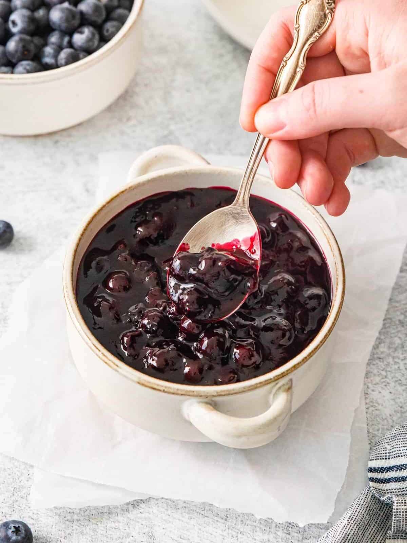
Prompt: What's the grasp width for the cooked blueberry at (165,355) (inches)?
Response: 0.7 in

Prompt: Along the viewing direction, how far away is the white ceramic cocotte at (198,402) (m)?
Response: 0.402 m

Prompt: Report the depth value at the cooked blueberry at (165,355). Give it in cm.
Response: 41.1 cm

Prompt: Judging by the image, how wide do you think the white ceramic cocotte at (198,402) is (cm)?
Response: 11.8 cm

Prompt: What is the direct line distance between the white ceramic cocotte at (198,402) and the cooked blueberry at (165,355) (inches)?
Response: 1.0 in

